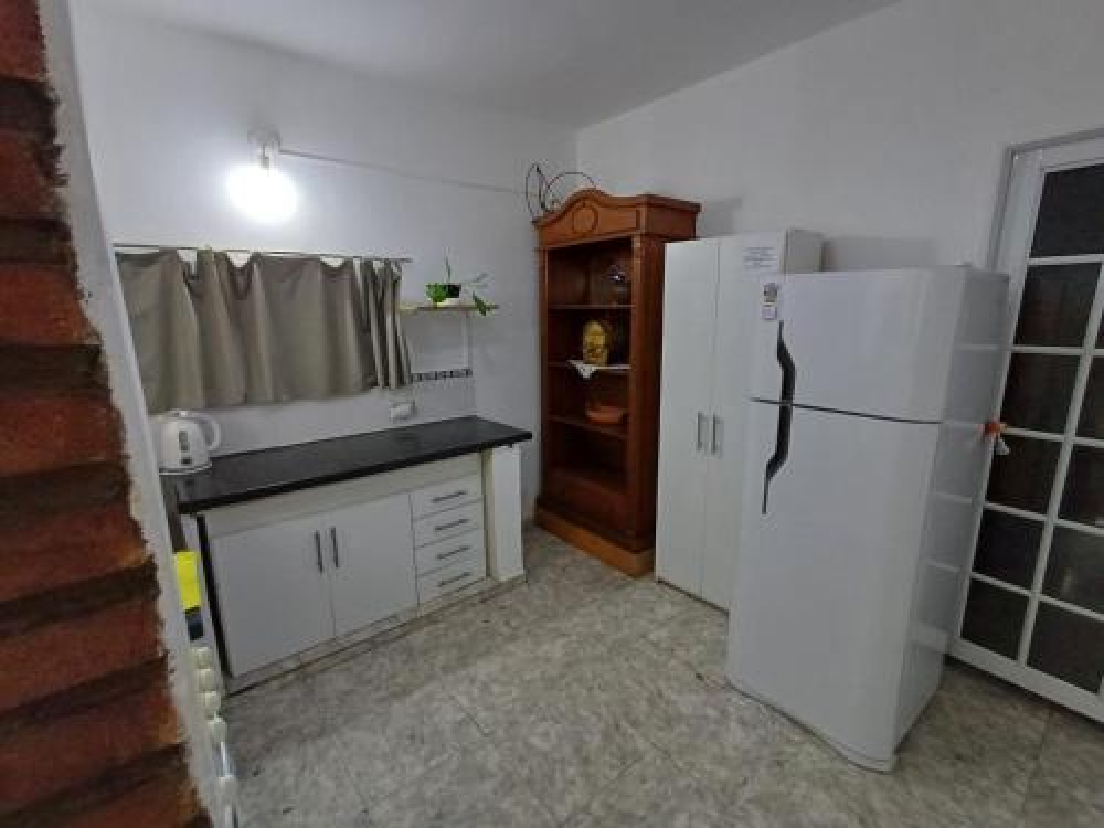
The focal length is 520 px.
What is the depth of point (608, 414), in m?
3.070
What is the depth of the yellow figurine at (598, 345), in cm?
298.4
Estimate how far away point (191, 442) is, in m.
2.115
